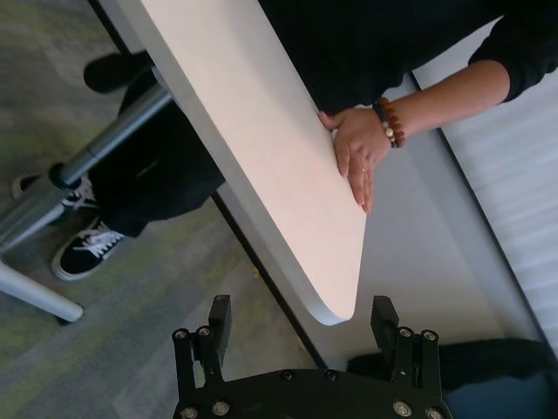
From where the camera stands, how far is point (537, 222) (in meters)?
1.259

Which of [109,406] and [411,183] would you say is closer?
[109,406]

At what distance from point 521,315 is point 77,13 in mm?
2222

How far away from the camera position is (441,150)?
1.295 m

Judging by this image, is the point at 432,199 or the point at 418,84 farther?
the point at 432,199

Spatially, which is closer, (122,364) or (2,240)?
(2,240)

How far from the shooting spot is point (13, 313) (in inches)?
30.97

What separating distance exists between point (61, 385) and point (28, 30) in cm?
114.4

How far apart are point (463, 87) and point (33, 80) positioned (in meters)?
1.241

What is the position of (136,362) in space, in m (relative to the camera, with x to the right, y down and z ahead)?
(-0.410, 0.434, 0.981)

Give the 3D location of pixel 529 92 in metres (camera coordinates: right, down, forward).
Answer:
(0.832, -0.393, 1.129)

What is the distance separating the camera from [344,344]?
1712 mm

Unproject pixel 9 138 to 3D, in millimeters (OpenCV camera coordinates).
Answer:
(-754, -204, 951)

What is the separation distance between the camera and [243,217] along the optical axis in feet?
5.529

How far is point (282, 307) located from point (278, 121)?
1.500 meters

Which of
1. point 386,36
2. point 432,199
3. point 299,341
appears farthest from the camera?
point 299,341

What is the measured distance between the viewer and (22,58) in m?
1.100

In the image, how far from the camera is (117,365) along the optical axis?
931 mm

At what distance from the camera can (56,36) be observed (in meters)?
1.266

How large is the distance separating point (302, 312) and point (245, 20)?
4.942ft

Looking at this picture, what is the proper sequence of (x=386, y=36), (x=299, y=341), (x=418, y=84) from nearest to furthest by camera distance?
(x=386, y=36)
(x=418, y=84)
(x=299, y=341)

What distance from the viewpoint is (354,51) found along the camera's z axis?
595mm

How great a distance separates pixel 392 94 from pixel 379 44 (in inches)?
27.77
